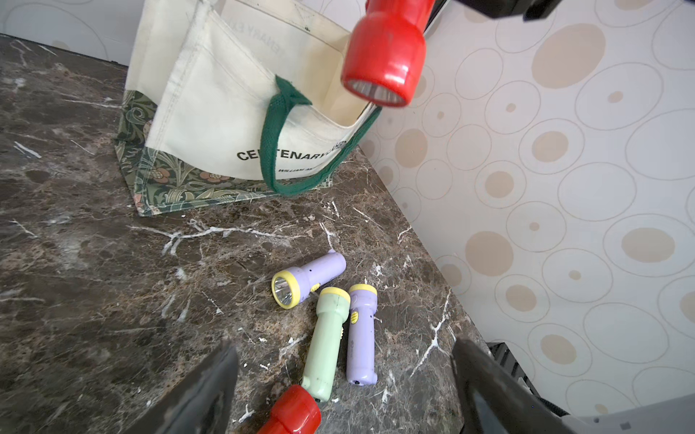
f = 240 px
Is the green handle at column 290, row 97 inside a full-height crop that spans from the image's right edge to the gripper?
no
If the true camera distance of the green handle were mistakenly recorded as the distance of the pale green flashlight at column 334, row 299, would the recorded value for the pale green flashlight at column 334, row 299 be too high or too low?
too low
If someone wrongly assumed the green handle and the pale green flashlight at column 334, row 299 were equally far from the camera, would they underestimate or overestimate how big the pale green flashlight at column 334, row 299 is compared with the green handle?
underestimate
